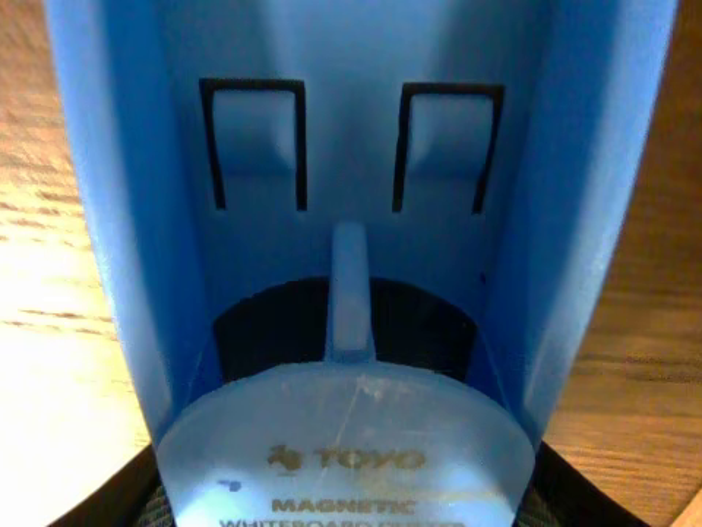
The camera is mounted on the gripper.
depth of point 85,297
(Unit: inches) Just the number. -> 3
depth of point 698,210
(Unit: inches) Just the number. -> 3
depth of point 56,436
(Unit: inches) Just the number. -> 4
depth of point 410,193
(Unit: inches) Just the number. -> 3
